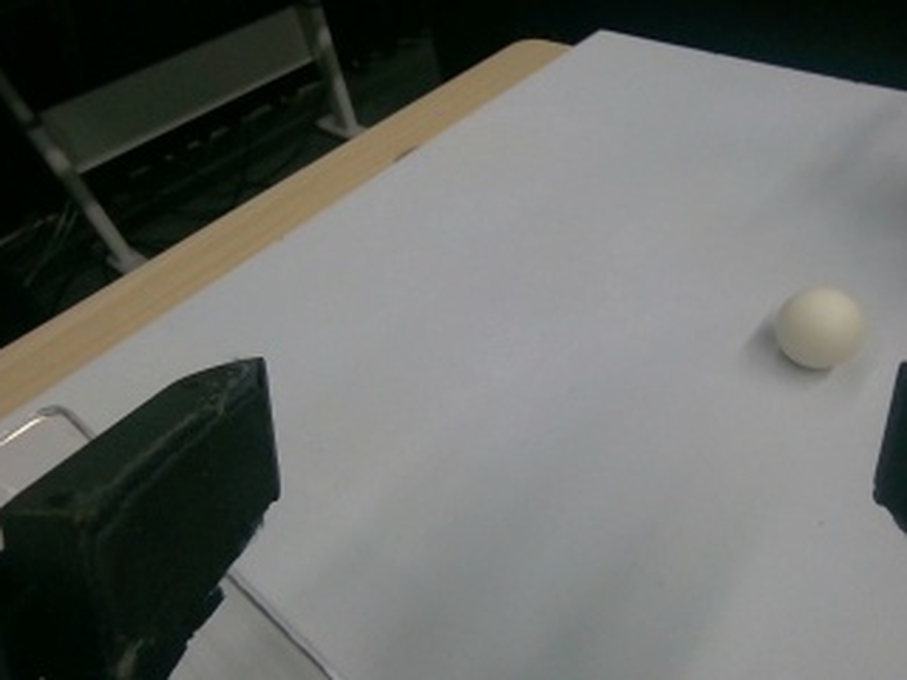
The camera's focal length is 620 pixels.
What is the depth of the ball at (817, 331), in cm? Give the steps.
Physical span ≈ 4.0 cm
Endpoints: (817, 287), (817, 369)
Apparent span = 369 − 287 = 82 px
Distance = focal length × physical span / apparent span = 620 × 4.0 / 82 = 30.2 cm
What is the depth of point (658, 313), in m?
0.353
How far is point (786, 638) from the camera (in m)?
0.232
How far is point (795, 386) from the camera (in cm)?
31.0
